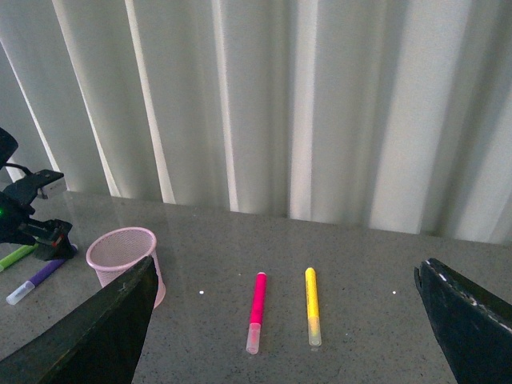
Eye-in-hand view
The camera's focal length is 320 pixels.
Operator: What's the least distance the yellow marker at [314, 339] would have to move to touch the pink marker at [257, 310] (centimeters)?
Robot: 6.0cm
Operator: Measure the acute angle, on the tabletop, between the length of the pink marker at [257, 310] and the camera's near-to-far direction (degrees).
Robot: 7°
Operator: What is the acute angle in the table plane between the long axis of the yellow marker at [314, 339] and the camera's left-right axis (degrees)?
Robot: 85°
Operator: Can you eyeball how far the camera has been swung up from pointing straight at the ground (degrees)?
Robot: 62°
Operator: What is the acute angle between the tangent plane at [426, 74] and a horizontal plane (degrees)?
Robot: 88°
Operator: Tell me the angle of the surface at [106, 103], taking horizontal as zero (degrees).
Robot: 87°
